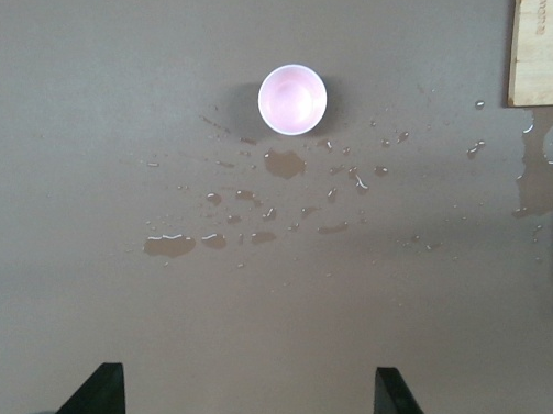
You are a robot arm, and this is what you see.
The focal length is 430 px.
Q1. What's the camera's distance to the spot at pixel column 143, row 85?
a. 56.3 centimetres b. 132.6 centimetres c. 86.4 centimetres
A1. a. 56.3 centimetres

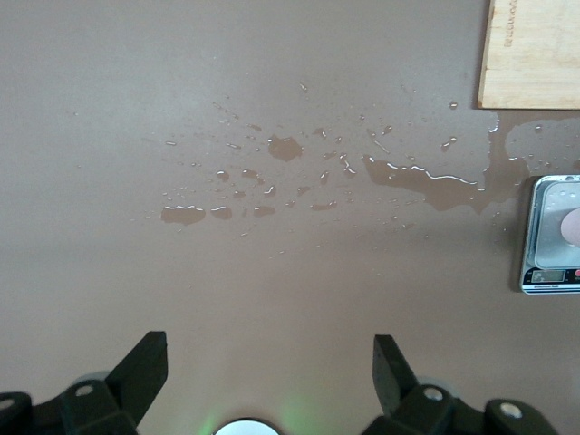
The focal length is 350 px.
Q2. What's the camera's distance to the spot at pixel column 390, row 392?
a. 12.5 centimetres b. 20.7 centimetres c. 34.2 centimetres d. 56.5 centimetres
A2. a. 12.5 centimetres

